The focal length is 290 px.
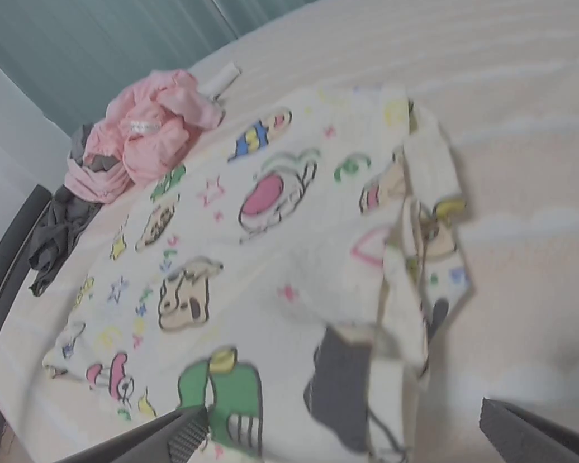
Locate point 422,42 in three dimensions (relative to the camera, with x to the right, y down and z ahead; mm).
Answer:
(145, -224, 284)

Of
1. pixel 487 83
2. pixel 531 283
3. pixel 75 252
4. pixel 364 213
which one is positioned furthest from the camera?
pixel 75 252

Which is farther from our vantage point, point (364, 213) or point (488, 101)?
point (488, 101)

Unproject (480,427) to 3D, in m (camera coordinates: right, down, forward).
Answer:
(0.064, 0.067, 0.072)

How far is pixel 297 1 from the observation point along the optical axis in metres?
1.203

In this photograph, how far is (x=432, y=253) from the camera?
10.9 centimetres

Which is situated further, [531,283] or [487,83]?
[487,83]

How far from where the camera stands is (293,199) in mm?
170

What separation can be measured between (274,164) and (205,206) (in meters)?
0.055

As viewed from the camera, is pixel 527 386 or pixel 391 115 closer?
pixel 527 386

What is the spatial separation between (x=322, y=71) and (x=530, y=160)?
0.296 m

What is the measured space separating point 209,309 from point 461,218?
5.43 inches

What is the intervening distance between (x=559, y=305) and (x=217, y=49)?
1.777 meters

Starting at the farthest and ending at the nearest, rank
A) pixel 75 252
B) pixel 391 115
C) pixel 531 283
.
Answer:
pixel 75 252 → pixel 391 115 → pixel 531 283

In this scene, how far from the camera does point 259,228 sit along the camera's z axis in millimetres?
170

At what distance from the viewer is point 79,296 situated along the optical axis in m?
0.237

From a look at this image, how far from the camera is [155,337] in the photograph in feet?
0.488

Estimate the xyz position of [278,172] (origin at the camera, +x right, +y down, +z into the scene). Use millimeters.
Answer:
(-7, -36, 179)

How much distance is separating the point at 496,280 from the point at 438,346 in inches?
1.54

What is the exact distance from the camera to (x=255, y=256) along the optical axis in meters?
0.159

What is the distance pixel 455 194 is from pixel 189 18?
5.740ft

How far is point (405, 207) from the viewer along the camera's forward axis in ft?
0.413

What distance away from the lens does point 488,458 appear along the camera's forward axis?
65 millimetres
